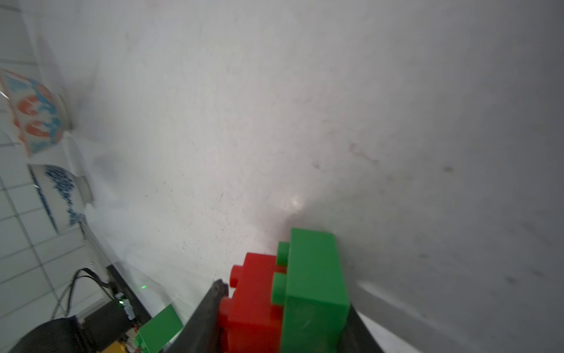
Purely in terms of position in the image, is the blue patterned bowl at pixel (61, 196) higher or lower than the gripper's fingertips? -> higher
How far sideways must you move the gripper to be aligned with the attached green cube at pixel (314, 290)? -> 1.2 cm right
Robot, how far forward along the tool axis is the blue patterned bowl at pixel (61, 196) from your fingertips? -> about 21.4 cm
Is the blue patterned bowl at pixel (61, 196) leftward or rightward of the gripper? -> left
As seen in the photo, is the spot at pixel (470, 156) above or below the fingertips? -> above
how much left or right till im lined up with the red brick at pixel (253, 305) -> 0.8 cm left
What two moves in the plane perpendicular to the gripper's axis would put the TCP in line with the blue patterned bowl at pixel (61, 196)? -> 35.7 cm left, 8.5 cm down
